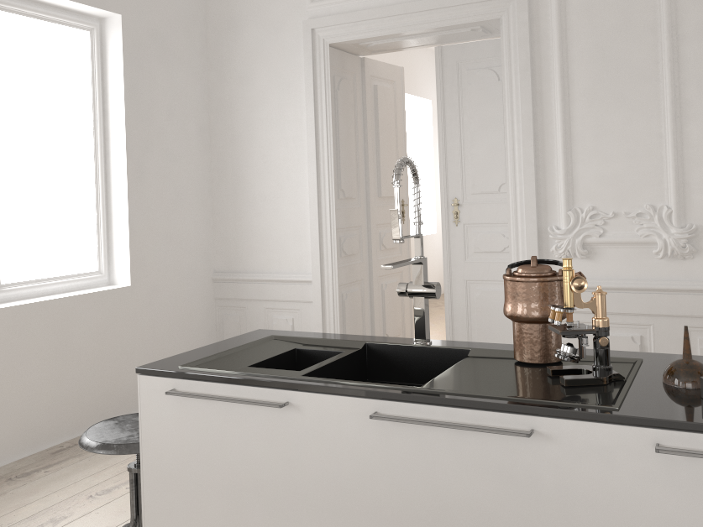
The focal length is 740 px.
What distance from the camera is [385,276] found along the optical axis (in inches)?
231

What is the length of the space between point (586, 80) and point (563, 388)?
2.99 m

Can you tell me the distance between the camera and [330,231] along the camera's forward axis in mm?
5134

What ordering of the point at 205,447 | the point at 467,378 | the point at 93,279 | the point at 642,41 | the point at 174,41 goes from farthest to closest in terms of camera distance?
the point at 174,41 → the point at 93,279 → the point at 642,41 → the point at 205,447 → the point at 467,378

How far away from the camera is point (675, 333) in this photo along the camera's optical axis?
422 cm

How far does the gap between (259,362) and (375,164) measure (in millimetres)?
3689

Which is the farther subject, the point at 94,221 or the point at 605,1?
the point at 94,221

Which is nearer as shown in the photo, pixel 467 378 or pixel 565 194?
pixel 467 378

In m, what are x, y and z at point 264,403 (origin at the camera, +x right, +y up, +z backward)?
(-0.22, -0.35, -1.90)

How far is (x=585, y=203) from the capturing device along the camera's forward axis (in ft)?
14.3

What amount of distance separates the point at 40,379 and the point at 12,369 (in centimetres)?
21

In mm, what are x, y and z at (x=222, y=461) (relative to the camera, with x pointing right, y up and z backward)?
(-341, -522, -2021)

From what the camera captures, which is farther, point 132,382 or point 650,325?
point 132,382

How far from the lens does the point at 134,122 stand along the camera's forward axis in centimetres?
481

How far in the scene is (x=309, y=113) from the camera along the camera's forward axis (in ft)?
16.7

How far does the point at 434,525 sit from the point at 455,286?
368 cm

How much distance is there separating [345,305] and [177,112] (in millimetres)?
1819

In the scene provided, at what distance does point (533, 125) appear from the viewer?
14.5ft

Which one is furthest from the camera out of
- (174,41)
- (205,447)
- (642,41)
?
(174,41)

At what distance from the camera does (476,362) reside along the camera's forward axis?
208 centimetres

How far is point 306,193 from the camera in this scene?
5201 millimetres

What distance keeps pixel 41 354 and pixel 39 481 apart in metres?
0.75

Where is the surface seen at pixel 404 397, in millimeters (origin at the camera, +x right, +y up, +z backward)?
(122, -308, -1764)
